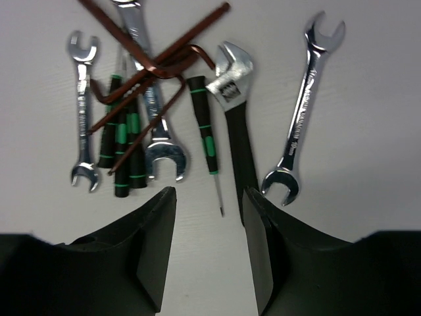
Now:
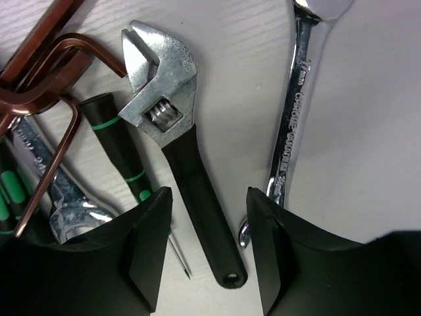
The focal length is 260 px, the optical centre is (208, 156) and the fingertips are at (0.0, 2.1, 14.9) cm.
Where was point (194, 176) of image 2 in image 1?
[240, 133]
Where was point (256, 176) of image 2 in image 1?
[278, 138]
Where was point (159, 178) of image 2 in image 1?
[218, 131]
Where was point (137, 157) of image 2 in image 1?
[208, 115]
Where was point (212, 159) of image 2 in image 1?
[253, 124]
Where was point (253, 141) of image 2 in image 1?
[279, 116]
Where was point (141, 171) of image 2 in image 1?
[209, 124]
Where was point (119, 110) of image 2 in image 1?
[206, 85]
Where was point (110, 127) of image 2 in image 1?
[200, 92]
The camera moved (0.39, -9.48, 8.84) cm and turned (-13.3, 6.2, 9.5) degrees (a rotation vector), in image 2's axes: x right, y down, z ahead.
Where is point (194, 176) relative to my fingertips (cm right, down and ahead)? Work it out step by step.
In image 1: (240, 133)
Lens distortion: small
Without the rotation = (240, 133) rotated by (13.3, -6.2, -9.5) degrees = (203, 67)
Disparity in y = 67 - 176 = -109 px
Pixels from centre = 67 - 156 = -89 px
Depth = (focal length · move down - pixels from centre · move ahead) / disparity = (260 · (-9.48) - (-89) · 8.84) / (-109) = (-2464.8 - (-786.76)) / (-109) = -1678.04 / (-109) = 15.4 cm
Right of the camera = (x - centre x) · depth / focal length = (194 - 208) · 15.4 / 260 = -0.8 cm
Down from the camera = (y - centre y) · depth / focal length = (176 - 156) · 15.4 / 260 = 1.2 cm
Offset = (right, down, depth) - fingertips = (-0.8, 1.2, 15.4) - (0.0, 2.1, 14.9) = (-0.8, -0.9, 0.5) cm
Between the fingers? maybe
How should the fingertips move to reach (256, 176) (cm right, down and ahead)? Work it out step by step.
In image 1: (278, 138)
Lens distortion: small
Without the rotation = (278, 138) rotated by (13.3, -6.2, -9.5) degrees = (242, 67)
Disparity in y = 67 - 176 = -109 px
Pixels from centre = 67 - 156 = -89 px
Depth = (focal length · move down - pixels from centre · move ahead) / disparity = (260 · (-9.48) - (-89) · 8.84) / (-109) = (-2464.8 - (-786.76)) / (-109) = -1678.04 / (-109) = 15.4 cm
Right of the camera = (x - centre x) · depth / focal length = (256 - 208) · 15.4 / 260 = 2.8 cm
Down from the camera = (y - centre y) · depth / focal length = (176 - 156) · 15.4 / 260 = 1.2 cm
Offset = (right, down, depth) - fingertips = (2.8, 1.2, 15.4) - (0.0, 2.1, 14.9) = (2.8, -0.9, 0.5) cm
Between the fingers? maybe
